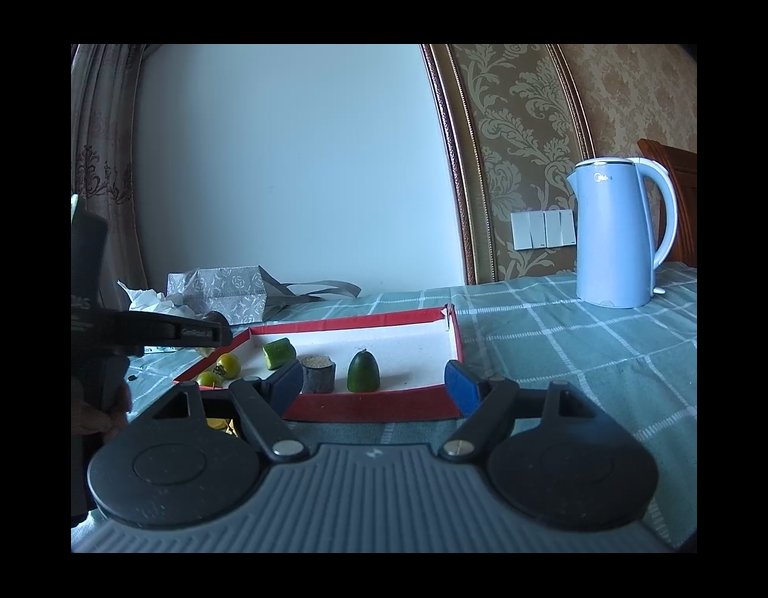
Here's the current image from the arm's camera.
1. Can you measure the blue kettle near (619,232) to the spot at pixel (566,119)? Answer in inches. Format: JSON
{"value_in": 17.0}
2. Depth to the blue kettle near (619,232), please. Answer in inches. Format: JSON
{"value_in": 12.4}
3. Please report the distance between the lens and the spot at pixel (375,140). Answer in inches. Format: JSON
{"value_in": 28.2}
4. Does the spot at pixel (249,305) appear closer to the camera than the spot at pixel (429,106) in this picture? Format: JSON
{"value": true}
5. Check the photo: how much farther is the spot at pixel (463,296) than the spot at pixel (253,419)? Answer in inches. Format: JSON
{"value_in": 18.5}
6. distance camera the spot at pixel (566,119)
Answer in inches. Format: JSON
{"value_in": 20.7}
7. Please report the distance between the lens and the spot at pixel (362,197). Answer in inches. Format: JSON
{"value_in": 30.1}
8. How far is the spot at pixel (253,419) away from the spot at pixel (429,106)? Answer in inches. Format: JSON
{"value_in": 32.2}
